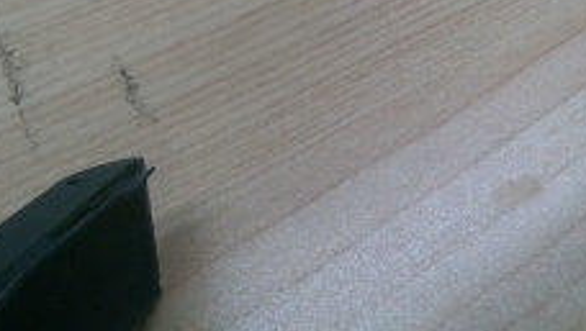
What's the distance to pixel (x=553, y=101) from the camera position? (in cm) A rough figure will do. 11 cm, roughly.
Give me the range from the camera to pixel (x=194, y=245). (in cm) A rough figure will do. It's roughly 10 cm from the lens.
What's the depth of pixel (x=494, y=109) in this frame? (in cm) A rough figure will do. I'd say 11 cm.
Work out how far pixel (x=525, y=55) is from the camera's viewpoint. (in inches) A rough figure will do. It's 4 in away.
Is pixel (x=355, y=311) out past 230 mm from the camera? nope
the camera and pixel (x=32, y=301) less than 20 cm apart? yep
